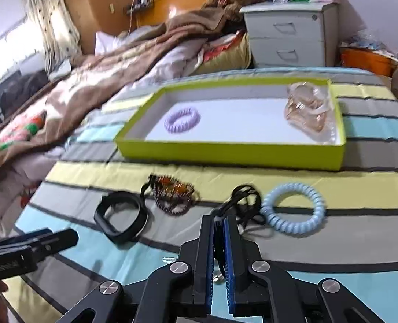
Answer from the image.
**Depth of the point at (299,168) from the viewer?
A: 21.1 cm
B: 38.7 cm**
A: 21.1 cm

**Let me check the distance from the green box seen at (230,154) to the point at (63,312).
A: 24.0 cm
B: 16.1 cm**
A: 24.0 cm

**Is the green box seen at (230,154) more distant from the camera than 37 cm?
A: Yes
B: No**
B: No

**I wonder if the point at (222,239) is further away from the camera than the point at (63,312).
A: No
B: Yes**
A: No

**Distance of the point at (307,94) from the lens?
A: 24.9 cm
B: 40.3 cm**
A: 24.9 cm

